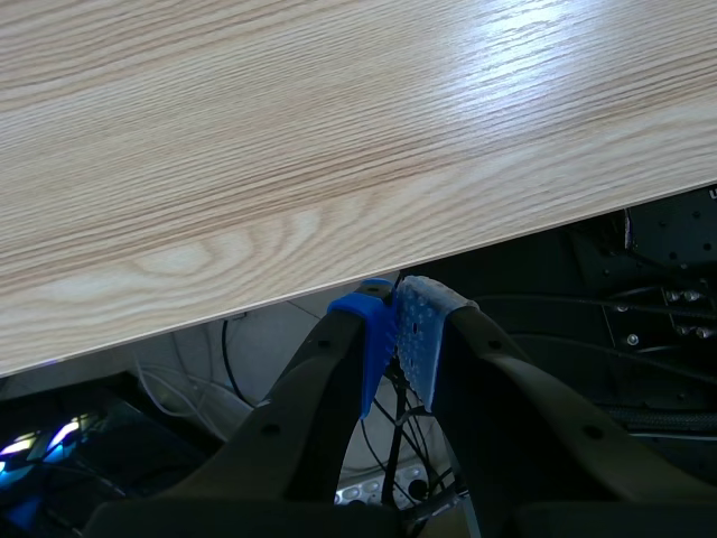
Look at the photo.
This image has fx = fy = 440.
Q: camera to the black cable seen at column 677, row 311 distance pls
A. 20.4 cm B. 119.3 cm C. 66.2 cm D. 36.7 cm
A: D
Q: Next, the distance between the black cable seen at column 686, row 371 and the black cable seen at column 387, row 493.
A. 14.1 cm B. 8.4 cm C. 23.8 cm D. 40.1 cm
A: D
